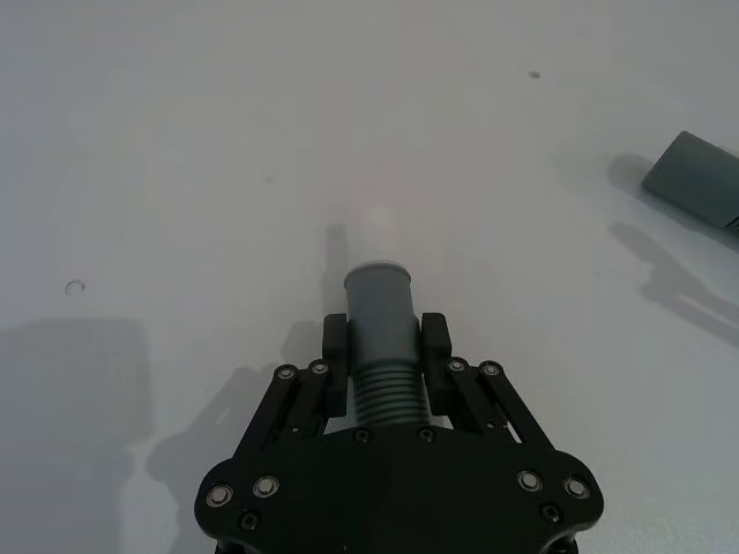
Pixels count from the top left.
Question: Determine whether the spot at pixel (208, 390) is located at a distance greater than 0.24 metres from the camera.
Answer: No.

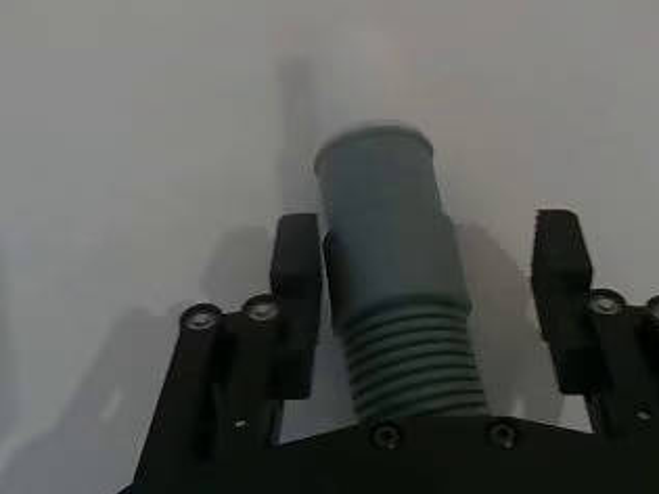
Question: Determine whether the spot at pixel (436, 111) is located at a distance greater than 0.08 metres from the camera.
Answer: Yes.

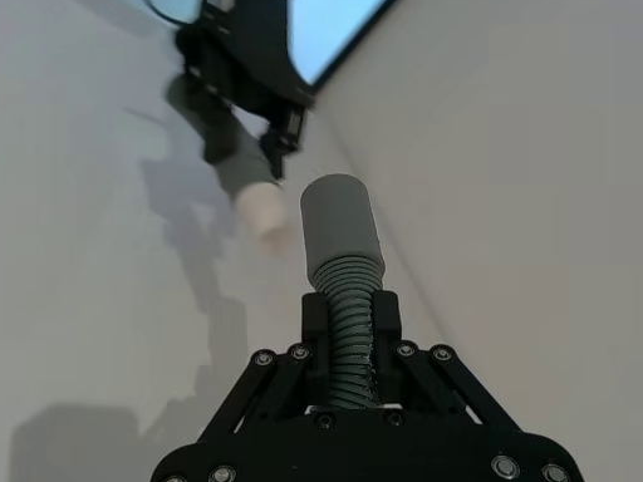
Question: Determine whether the spot at pixel (438, 274) is located at a distance greater than 2 metres from the camera.
Answer: No.

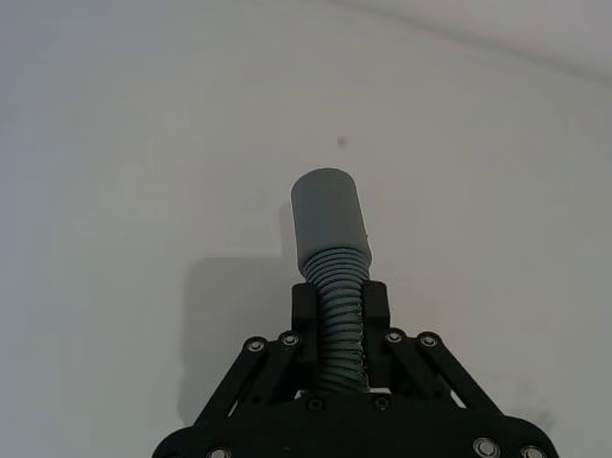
Question: Determine whether the spot at pixel (64, 408) is located at a distance greater than 0.07 metres from the camera.
Answer: Yes.

